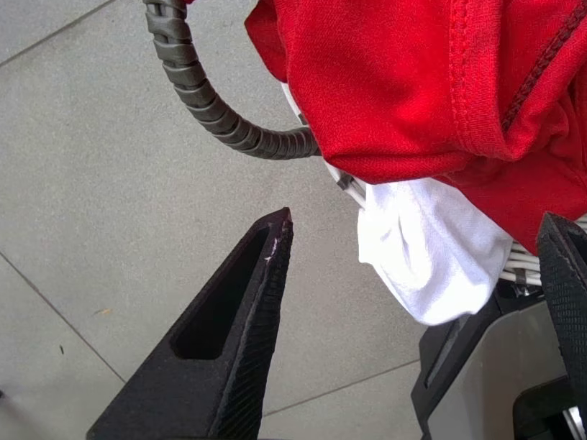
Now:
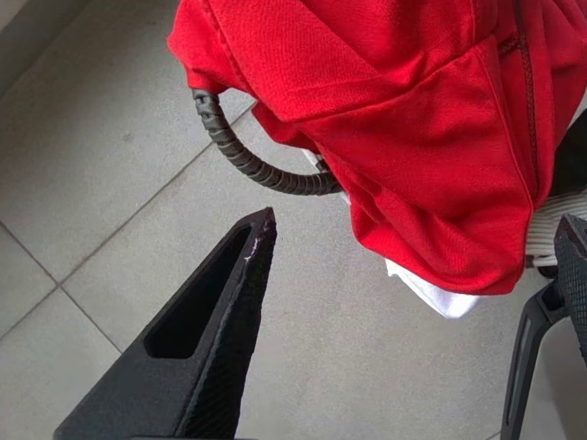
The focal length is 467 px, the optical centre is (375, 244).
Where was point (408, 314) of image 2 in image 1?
[336, 245]
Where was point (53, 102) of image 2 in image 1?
out of view
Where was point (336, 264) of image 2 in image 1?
[266, 178]
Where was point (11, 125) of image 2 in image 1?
out of view
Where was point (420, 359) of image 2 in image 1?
[339, 290]
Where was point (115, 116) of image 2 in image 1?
out of view
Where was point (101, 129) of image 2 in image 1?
out of view
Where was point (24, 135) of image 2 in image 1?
out of view
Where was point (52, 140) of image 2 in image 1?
out of view
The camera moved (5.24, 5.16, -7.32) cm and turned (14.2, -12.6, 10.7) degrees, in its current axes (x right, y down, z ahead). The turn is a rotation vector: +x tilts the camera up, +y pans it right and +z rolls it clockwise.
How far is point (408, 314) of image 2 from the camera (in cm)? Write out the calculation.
Match in image 1: (336, 245)
Lens distortion: small
With the camera's turn undone = (336, 245) rotated by (-14.2, 12.6, -10.7) degrees = (452, 361)
Shift in y = 361 − 314 = 47 px
Pixels from centre = 361 − 244 = 117 px
Depth = (focal length × move down − pixels from centre × move ahead) / shift = (467 × 5.16 − 117 × (-7.32)) / 47 = (2409.72 − (-856.44)) / 47 = 3266.16 / 47 = 69.5 cm
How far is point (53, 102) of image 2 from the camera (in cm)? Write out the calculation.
Match in image 1: out of view, so can't triangulate
Depth ≈ 64.8 cm
